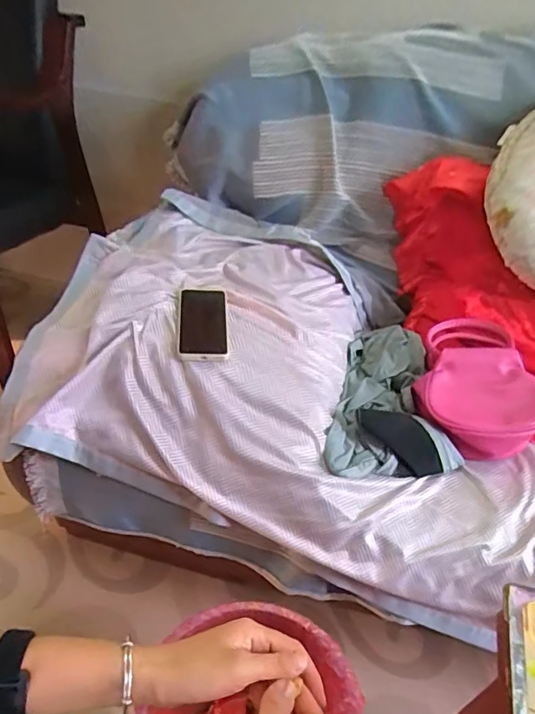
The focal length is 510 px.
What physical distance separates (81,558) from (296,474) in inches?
23.24

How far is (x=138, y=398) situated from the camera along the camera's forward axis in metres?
0.744

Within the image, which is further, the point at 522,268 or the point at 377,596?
the point at 522,268

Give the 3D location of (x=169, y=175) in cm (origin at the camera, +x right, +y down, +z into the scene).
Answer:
(-21.3, -36.1, 123.7)

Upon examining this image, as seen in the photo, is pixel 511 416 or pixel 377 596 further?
pixel 511 416

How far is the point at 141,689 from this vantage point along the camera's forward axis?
0.313 metres

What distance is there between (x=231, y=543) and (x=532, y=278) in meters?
0.651

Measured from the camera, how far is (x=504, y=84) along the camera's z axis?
1044 mm

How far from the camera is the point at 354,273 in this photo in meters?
1.057

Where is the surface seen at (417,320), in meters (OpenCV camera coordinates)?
(0.279, -0.046, 0.986)

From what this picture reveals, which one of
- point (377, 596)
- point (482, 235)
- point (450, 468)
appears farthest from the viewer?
point (482, 235)

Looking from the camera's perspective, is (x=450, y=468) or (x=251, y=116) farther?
(x=251, y=116)

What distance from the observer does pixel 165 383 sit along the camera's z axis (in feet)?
2.464

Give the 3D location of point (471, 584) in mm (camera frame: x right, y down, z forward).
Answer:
(286, 322, 655)

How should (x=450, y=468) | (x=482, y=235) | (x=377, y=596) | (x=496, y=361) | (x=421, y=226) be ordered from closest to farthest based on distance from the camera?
1. (x=377, y=596)
2. (x=450, y=468)
3. (x=496, y=361)
4. (x=482, y=235)
5. (x=421, y=226)

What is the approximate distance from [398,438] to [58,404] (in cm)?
49.8

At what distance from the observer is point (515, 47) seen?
1039 mm

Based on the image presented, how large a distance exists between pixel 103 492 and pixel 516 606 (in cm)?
60.4

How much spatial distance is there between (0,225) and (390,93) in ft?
2.917

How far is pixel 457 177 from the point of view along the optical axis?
100.7cm

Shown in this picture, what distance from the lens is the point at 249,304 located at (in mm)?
857

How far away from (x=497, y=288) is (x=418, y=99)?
0.384 m

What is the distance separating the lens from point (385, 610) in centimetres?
68.1
